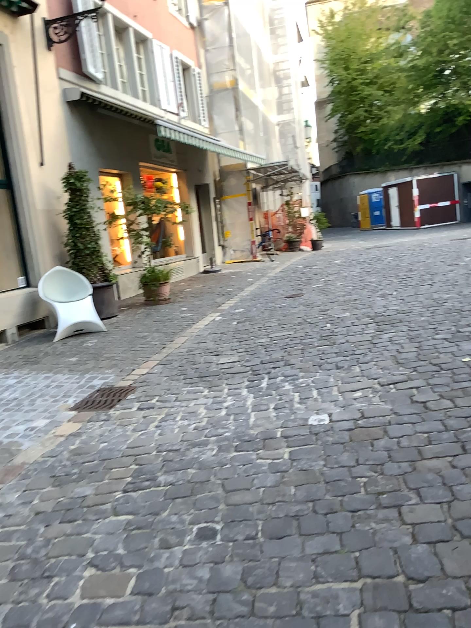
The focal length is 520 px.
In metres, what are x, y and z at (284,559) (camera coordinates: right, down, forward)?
(0.19, 0.96, 1.98)

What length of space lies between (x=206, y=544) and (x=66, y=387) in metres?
2.83

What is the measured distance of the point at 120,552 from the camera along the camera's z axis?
2203 millimetres

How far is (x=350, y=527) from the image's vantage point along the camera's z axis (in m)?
2.07

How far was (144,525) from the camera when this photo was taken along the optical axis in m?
2.37

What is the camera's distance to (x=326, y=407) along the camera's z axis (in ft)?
11.0

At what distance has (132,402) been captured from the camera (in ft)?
13.6

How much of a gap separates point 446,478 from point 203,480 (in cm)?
116

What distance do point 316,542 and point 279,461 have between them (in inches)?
27.7

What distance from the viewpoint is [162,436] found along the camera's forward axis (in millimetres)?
3338

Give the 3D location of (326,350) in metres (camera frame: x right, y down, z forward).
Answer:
(0.81, 0.38, 4.58)

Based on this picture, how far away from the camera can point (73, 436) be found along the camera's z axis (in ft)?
11.8

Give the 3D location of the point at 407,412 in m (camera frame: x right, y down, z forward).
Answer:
(1.00, 0.61, 3.01)

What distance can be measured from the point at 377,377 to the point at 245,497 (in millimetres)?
1610

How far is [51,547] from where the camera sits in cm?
234

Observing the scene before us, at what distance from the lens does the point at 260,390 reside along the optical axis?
3.93 m

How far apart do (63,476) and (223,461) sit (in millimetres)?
960
